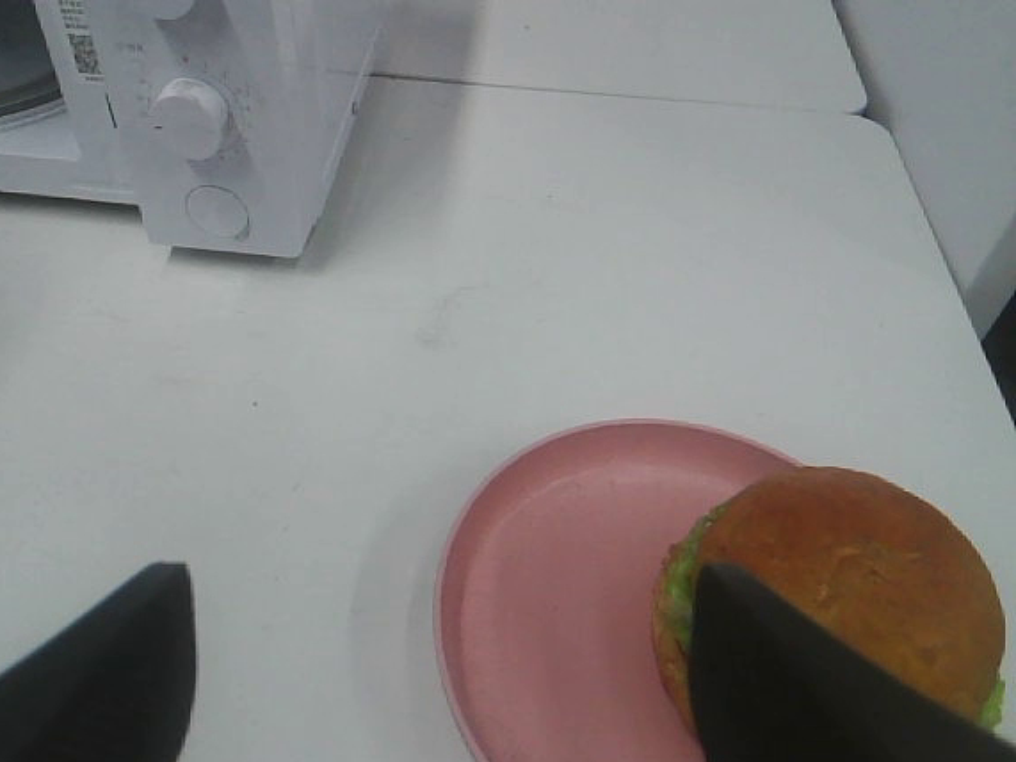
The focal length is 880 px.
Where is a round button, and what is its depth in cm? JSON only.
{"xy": [216, 209], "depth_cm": 50.5}
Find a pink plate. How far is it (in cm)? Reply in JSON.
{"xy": [566, 720], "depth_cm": 35.3}
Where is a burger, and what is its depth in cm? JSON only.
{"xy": [863, 556], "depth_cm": 29.6}
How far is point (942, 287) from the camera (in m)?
0.549
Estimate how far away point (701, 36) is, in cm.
75.6
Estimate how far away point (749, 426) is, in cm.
46.9
